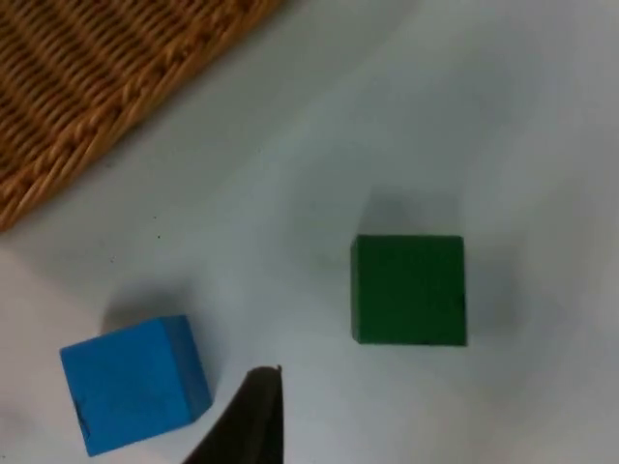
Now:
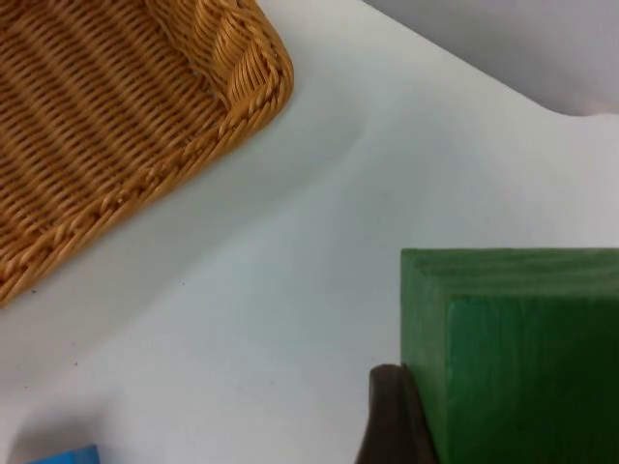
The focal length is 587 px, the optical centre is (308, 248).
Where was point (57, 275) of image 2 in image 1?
[129, 147]
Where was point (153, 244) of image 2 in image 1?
[223, 110]
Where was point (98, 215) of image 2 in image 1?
[163, 70]
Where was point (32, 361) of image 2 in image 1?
[114, 235]
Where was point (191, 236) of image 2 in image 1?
[263, 99]
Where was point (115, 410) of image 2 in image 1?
[201, 281]
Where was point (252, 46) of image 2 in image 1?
out of view
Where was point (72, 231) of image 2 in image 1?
[138, 89]
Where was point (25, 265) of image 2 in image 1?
[95, 128]
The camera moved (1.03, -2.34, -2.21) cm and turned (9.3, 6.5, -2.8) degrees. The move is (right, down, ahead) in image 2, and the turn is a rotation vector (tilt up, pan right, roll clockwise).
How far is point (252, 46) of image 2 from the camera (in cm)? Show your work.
Match in image 1: out of view, so can't triangulate
Estimated depth ≈ 32.4 cm
